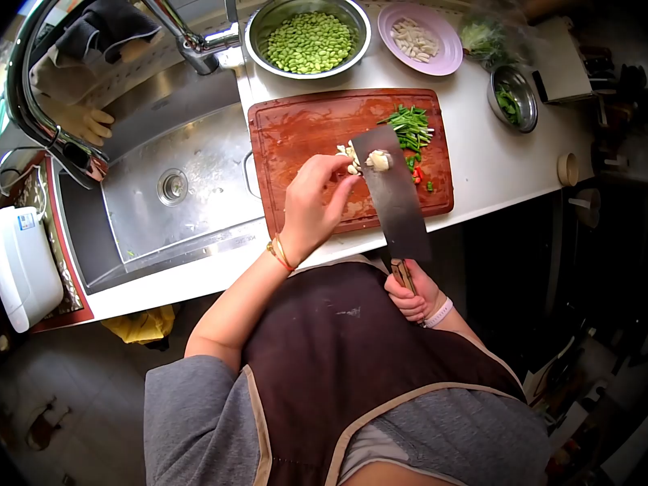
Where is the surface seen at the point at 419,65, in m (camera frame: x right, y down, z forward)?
(0.195, -0.364, 0.390)

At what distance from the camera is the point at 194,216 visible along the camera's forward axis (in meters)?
0.658

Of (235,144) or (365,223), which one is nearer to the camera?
(365,223)

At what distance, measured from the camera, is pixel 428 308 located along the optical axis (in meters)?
0.379

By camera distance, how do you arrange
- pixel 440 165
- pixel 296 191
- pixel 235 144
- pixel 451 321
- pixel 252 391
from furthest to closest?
pixel 235 144 > pixel 440 165 > pixel 451 321 > pixel 296 191 > pixel 252 391

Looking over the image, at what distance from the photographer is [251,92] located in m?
0.425

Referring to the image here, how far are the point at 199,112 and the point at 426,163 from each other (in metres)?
0.606

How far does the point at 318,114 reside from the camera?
428mm

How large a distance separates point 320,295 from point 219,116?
0.563 m

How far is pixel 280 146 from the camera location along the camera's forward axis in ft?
1.425

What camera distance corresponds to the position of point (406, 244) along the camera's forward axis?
353 millimetres

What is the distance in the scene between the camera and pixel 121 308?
512mm

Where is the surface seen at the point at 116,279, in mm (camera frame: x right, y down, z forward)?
(-561, 100, 496)

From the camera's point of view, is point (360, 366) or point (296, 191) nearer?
point (360, 366)

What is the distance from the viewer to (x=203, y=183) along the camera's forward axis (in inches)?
25.35

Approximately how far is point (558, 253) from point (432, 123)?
721mm

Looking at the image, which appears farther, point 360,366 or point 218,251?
point 218,251

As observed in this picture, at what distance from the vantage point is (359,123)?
1.429 feet

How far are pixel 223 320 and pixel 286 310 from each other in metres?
0.091

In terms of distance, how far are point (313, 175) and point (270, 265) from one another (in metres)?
0.126

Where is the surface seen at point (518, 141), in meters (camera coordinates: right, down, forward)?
(0.556, -0.288, 0.506)

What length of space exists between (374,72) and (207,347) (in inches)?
22.53

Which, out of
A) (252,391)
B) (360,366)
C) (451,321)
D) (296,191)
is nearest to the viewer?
(252,391)
